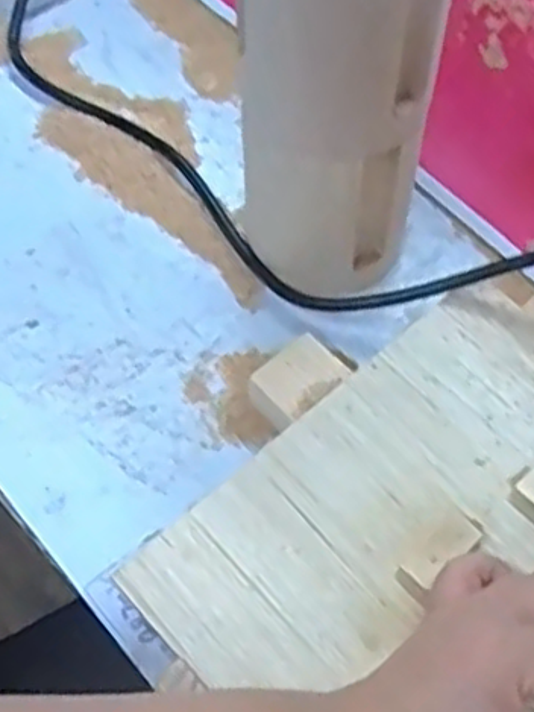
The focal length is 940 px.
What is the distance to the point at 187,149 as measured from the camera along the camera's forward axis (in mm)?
516

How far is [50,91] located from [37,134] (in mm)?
32

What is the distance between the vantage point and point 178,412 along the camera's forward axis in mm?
435

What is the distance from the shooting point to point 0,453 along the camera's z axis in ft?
1.406

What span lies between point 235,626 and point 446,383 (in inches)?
5.33

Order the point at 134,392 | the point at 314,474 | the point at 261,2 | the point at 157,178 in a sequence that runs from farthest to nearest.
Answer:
the point at 157,178, the point at 134,392, the point at 314,474, the point at 261,2

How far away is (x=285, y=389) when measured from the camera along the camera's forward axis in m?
0.411

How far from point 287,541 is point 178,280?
0.158 meters

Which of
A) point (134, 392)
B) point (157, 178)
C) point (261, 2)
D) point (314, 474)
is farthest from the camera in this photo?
point (157, 178)

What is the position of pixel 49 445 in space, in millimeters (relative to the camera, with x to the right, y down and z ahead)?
(-97, 40, 430)

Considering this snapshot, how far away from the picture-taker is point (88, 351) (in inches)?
17.72

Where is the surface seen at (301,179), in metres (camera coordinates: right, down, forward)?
(0.015, -0.074, 0.401)

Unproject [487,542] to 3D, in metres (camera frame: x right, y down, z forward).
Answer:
(0.087, 0.073, 0.363)

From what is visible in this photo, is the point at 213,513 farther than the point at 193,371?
No

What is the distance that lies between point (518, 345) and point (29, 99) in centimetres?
30.2

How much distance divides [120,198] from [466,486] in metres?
0.239

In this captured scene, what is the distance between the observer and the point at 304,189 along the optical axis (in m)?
0.403

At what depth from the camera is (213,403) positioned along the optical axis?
0.436 m

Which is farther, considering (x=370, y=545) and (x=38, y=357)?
(x=38, y=357)

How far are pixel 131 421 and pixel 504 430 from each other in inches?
6.56

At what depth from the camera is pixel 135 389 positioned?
1.448ft

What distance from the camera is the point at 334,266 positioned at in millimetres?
436

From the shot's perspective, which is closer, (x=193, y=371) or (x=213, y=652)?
(x=213, y=652)
